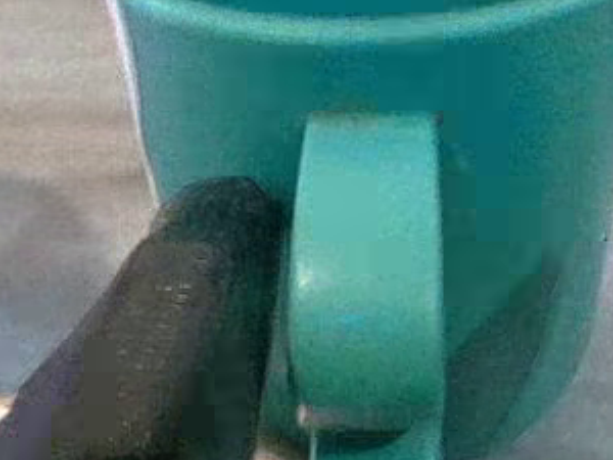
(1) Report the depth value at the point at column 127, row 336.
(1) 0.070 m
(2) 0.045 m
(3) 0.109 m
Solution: (1) 0.070 m
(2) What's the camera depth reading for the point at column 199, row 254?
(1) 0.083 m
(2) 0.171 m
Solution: (1) 0.083 m
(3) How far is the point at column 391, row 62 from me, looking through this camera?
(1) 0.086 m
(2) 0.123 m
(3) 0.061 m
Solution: (1) 0.086 m
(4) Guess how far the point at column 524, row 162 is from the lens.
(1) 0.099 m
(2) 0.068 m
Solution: (1) 0.099 m
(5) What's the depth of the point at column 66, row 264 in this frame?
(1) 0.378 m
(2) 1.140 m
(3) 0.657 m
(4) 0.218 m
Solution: (4) 0.218 m
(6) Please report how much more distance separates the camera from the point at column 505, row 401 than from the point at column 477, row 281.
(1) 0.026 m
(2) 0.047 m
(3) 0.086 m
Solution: (1) 0.026 m
